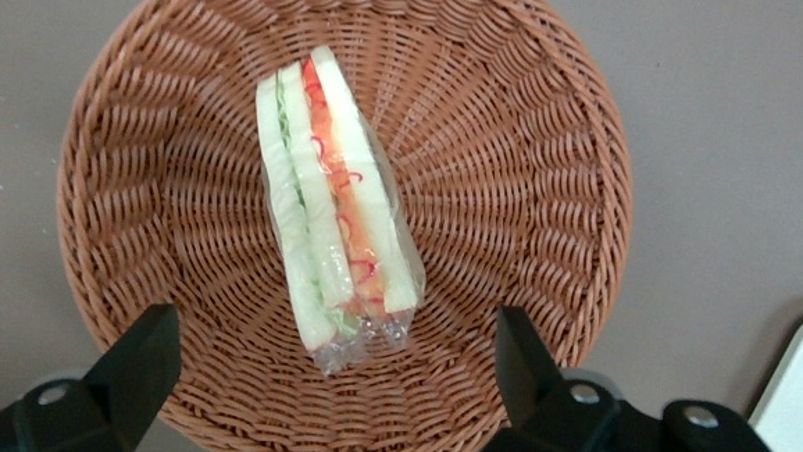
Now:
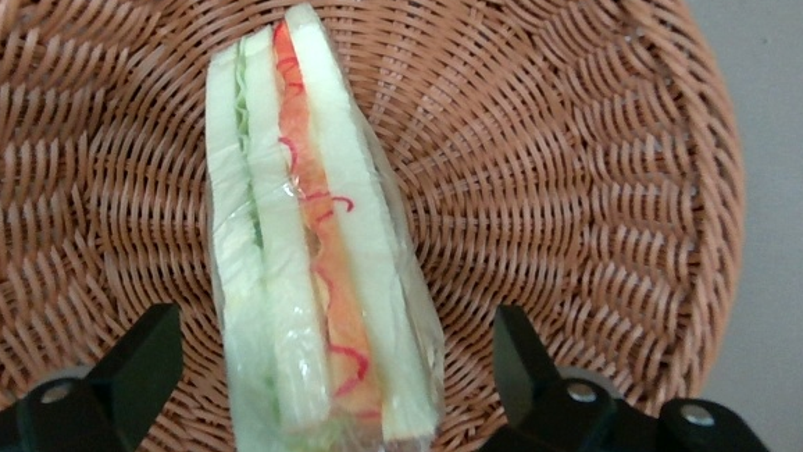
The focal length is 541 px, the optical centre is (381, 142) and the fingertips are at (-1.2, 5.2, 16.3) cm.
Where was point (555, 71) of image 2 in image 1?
[503, 89]
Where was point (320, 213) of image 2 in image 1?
[341, 183]
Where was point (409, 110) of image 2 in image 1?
[398, 119]
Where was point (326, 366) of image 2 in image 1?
[349, 270]
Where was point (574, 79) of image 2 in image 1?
[517, 95]
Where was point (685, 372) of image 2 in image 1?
[598, 299]
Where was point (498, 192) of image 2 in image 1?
[464, 178]
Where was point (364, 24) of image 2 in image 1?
[365, 58]
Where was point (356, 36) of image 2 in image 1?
[359, 67]
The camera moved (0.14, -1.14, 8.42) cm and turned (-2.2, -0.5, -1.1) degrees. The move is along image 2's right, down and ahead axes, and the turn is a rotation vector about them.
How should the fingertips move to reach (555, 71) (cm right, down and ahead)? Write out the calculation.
Match in image 1: (503, 89)
Lens distortion: small
With the camera's turn undone = (503, 89) rotated by (2.2, 0.5, 1.1) degrees = (510, 70)
Parallax in x = 510 - 555 = -45 px
Pixels from centre = 510 - 381 = 129 px
Depth = (focal length * move right - pixels from centre * move ahead) / parallax = (541 * 0.14 - 129 * 8.42) / (-45) = (75.74 - 1086.18) / (-45) = -1010.44 / (-45) = 22.5 cm
Right of the camera = (x - centre x) * depth / focal length = (555 - 381) * 22.5 / 541 = 7.2 cm
Down from the camera = (y - centre y) * depth / focal length = (71 - 142) * 22.5 / 541 = -3.0 cm
Offset = (right, down, depth) - fingertips = (7.2, -3.0, 22.5) - (-1.2, 5.2, 16.3) = (8.4, -8.2, 6.2) cm
Between the fingers? no
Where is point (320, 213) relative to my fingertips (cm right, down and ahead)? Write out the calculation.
Match in image 1: (341, 183)
Lens distortion: small
With the camera's turn undone = (341, 183) rotated by (2.2, 0.5, 1.1) degrees = (345, 161)
Parallax in y = 161 - 213 = -52 px
Pixels from centre = 161 - 142 = 19 px
Depth = (focal length * move down - pixels from centre * move ahead) / parallax = (541 * (-1.14) - 19 * 8.42) / (-52) = (-616.74 - 159.98) / (-52) = -776.72 / (-52) = 14.9 cm
Right of the camera = (x - centre x) * depth / focal length = (320 - 381) * 14.9 / 541 = -1.7 cm
Down from the camera = (y - centre y) * depth / focal length = (213 - 142) * 14.9 / 541 = 2.0 cm
Offset = (right, down, depth) - fingertips = (-1.7, 2.0, 14.9) - (-1.2, 5.2, 16.3) = (-0.5, -3.2, -1.4) cm
Between the fingers? no
